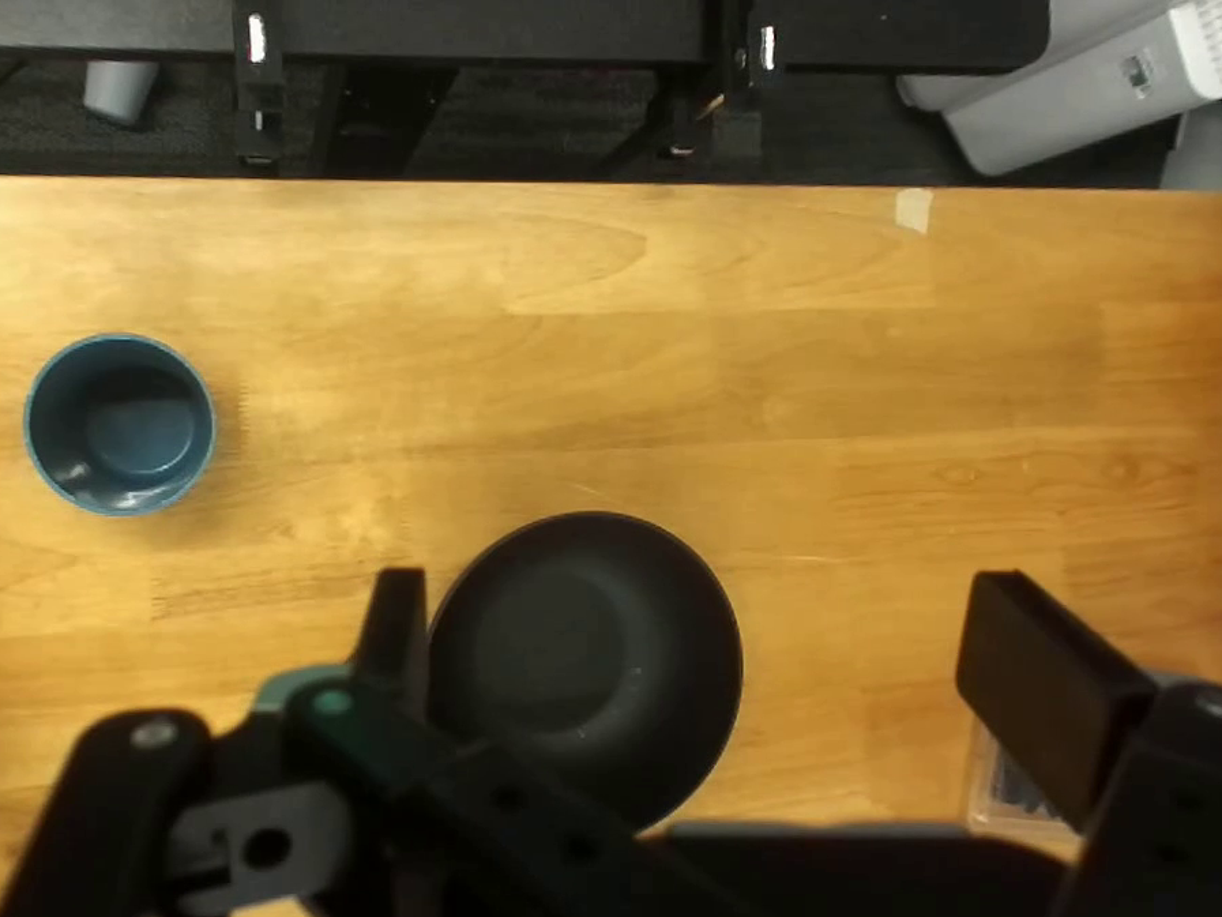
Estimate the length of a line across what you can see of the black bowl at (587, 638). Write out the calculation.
Actual span ≈ 16.2 cm
Edge pixels: (457, 582), (733, 719)
Span in pixels = sqrt((733 - 457)^2 + (719 - 582)^2) = 308 px
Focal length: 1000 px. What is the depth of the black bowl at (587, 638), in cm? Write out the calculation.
Distance from the camera = focal length * actual span / span in pixels = 1000 * 16.2 / 308 = 52.6 cm
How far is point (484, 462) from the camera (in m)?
0.548
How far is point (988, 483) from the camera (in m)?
0.628
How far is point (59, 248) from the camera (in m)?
0.490
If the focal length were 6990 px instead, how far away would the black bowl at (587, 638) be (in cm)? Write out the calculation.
Distance from the camera = focal length * actual span / span in pixels = 6990 * 16.2 / 308 = 367.7 cm
